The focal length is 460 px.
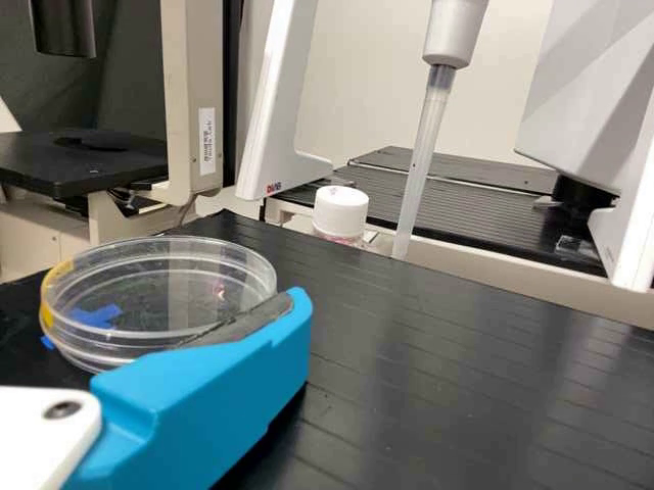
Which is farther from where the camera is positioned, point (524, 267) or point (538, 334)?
point (524, 267)

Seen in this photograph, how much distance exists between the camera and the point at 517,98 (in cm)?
93.9

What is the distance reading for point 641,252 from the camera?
10.67 inches

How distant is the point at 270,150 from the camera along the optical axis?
385 millimetres

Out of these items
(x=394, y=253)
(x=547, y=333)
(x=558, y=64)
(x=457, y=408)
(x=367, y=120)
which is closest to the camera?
(x=457, y=408)

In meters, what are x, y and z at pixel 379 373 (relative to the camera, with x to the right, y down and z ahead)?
(0.021, 0.050, 0.180)

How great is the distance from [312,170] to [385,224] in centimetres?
11.2

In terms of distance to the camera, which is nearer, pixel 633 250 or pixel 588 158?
pixel 633 250

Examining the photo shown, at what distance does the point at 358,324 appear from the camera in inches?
8.41

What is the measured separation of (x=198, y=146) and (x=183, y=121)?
0.025 metres

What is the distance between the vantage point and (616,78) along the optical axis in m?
0.367

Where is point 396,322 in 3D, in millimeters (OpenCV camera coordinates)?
(34, 37, 220)

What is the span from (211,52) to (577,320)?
300 mm

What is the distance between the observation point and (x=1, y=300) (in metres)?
0.196

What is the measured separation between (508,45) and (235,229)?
83.2 cm

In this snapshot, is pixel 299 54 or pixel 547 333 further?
pixel 299 54

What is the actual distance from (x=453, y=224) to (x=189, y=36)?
0.843ft

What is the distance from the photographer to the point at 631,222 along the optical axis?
0.899 ft

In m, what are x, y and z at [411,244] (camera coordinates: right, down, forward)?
(0.070, 0.000, 0.380)

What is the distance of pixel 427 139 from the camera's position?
0.323 metres

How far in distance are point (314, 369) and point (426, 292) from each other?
100 millimetres

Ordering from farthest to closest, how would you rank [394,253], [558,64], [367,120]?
1. [367,120]
2. [558,64]
3. [394,253]

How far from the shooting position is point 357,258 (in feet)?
0.942
